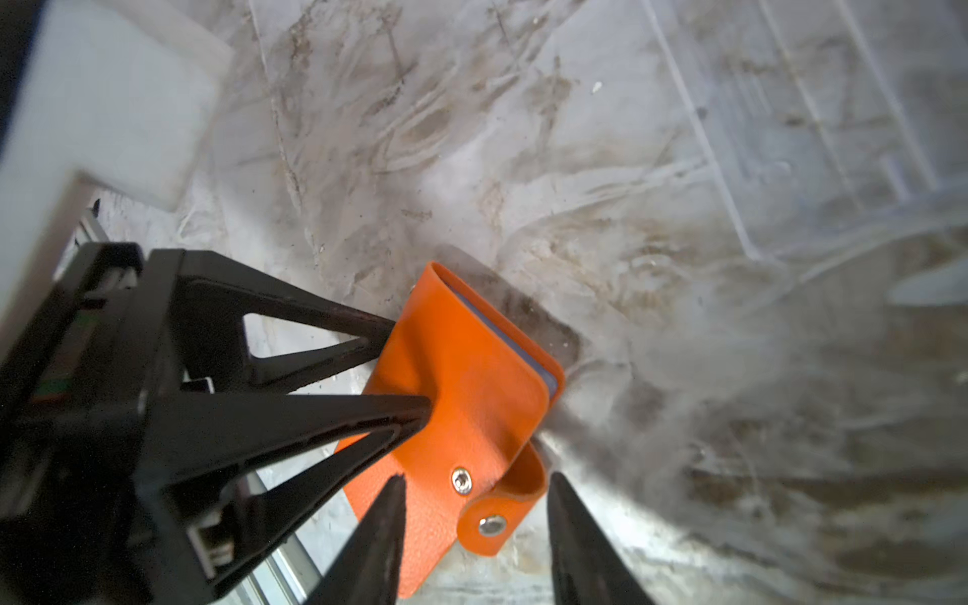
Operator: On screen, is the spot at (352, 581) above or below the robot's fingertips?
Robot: The spot at (352, 581) appears below the robot's fingertips in the photo.
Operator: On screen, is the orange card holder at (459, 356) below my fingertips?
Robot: No.
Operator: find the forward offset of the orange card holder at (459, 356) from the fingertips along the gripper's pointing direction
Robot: Estimated 0.042 m.
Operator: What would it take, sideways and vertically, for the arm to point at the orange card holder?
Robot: 0.006 m to the left and 0.014 m up, roughly.
